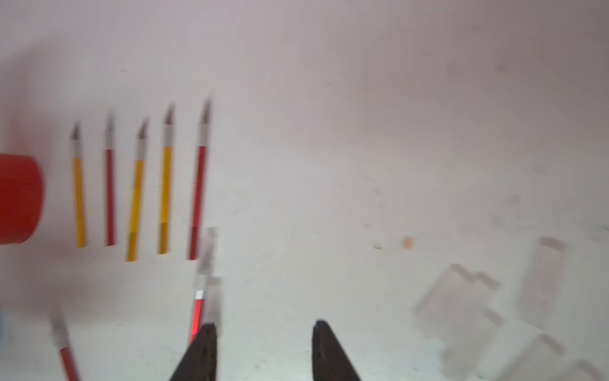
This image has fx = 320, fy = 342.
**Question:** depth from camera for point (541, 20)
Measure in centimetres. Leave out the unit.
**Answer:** 20.7

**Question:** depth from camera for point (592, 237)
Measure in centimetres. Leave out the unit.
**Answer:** 19.9

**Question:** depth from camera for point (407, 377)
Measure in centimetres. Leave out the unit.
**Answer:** 22.7

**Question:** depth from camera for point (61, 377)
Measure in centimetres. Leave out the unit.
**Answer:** 33.5

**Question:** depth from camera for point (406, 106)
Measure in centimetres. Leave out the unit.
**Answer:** 23.0

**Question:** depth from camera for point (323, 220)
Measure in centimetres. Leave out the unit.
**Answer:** 24.7

